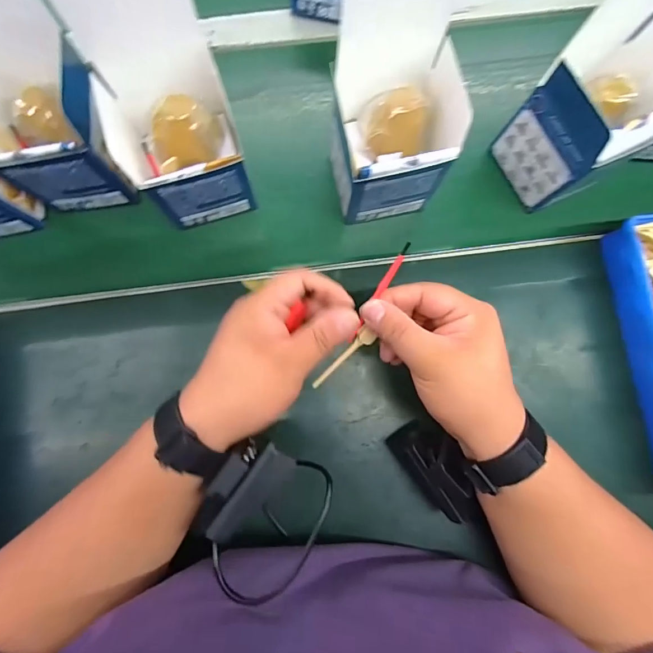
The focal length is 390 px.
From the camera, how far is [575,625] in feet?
0.921

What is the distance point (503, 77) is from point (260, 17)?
0.268 metres

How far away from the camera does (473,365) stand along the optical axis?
10.11 inches

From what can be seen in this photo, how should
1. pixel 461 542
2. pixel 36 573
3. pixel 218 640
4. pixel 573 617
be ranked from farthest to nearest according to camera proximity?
pixel 461 542
pixel 573 617
pixel 36 573
pixel 218 640

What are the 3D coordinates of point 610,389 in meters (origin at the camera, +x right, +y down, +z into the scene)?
(0.255, 0.054, 0.367)

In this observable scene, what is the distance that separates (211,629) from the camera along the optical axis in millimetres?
226

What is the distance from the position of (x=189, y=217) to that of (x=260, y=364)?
182 millimetres

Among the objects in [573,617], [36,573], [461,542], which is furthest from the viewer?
[461,542]

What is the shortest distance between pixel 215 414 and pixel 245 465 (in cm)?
4.2

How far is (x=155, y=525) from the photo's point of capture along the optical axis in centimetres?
25.9

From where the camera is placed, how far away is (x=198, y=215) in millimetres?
351

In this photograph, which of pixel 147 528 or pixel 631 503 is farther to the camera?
pixel 631 503

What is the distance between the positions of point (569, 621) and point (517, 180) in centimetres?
35.0

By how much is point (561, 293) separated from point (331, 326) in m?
0.243

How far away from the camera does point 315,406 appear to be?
0.356 m

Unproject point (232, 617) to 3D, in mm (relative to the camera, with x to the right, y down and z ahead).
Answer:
(-55, 165, 235)

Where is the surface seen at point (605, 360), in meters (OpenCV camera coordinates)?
(0.254, 0.029, 0.370)

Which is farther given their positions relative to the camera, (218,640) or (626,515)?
(626,515)

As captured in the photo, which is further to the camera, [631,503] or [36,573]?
[631,503]

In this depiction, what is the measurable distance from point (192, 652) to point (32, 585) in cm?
12.5

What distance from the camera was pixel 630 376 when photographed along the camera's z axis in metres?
0.366

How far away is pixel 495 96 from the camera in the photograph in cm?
39.6

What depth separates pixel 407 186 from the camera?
322 mm
